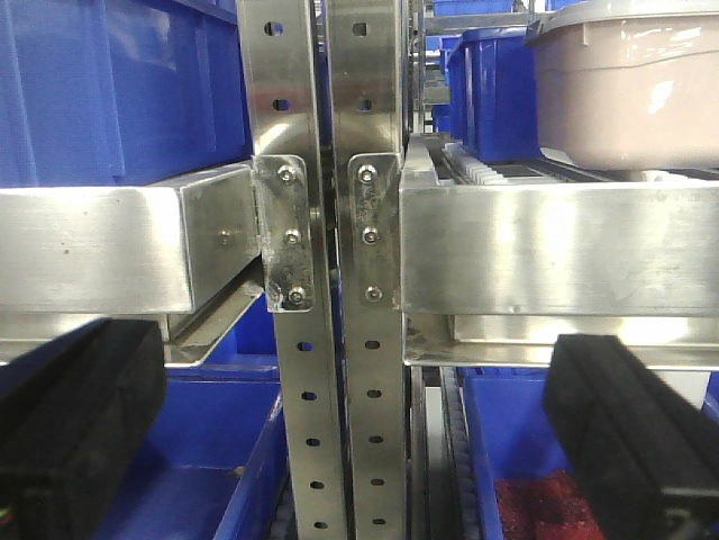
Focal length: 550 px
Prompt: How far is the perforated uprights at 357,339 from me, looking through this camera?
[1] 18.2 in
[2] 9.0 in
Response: 1

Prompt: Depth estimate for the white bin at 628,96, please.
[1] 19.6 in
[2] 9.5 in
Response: 1

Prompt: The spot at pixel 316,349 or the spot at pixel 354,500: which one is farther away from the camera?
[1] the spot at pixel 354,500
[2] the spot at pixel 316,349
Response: 1

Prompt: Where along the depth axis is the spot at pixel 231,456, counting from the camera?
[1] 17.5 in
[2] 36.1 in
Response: 2

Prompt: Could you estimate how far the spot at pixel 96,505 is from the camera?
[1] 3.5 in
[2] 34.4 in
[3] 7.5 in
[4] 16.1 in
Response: 1

